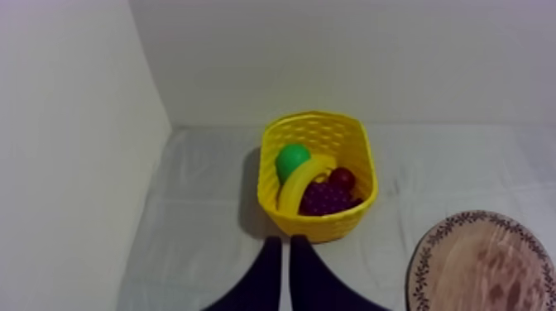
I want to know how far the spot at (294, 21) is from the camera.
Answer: 59.5 cm
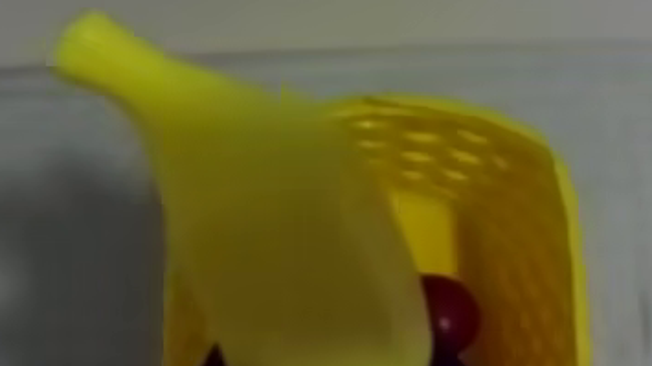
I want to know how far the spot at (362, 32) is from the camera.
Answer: 47.5 cm
